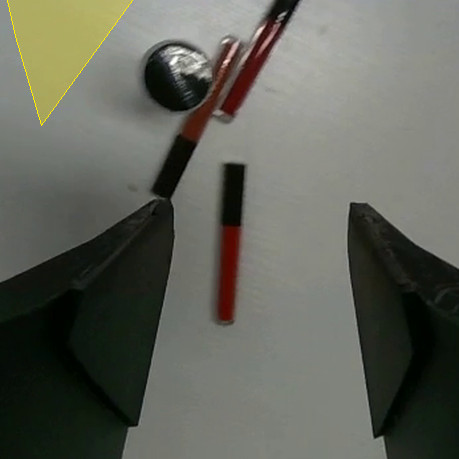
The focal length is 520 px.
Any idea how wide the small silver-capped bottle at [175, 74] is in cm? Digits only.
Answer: 3
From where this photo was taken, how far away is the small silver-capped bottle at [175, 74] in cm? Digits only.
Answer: 23
